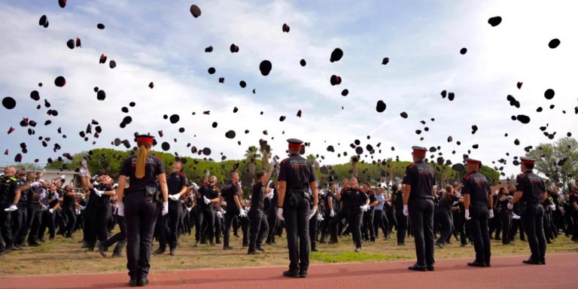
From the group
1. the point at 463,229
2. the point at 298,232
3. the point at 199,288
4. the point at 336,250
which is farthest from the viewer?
the point at 463,229

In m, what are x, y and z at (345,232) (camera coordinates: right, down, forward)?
(2.28, 3.52, 18.34)

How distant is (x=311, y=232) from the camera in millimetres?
13047

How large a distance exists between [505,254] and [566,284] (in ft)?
18.6

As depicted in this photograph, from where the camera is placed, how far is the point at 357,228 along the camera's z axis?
12.2 meters

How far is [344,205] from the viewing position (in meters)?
13.3

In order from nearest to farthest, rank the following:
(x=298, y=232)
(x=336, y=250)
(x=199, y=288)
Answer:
(x=199, y=288) → (x=298, y=232) → (x=336, y=250)

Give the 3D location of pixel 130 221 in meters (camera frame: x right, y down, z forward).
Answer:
(-2.15, 1.05, 6.21)

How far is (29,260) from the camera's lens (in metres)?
9.36

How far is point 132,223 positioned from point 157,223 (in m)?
4.62

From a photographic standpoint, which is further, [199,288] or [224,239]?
[224,239]

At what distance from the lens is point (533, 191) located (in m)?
9.07

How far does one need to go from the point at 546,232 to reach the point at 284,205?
44.4 feet

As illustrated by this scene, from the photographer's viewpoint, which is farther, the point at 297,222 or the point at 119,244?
the point at 119,244

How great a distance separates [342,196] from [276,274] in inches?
242

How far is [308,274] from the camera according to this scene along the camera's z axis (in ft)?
23.8

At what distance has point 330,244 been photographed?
1516 cm

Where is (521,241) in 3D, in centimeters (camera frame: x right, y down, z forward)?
(873, 363, 1712)

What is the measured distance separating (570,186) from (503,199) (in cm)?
498

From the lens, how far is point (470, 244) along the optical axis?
15.4 meters

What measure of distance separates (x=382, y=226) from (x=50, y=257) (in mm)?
11950

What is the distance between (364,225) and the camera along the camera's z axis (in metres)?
17.2

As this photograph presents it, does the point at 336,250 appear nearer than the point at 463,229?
Yes
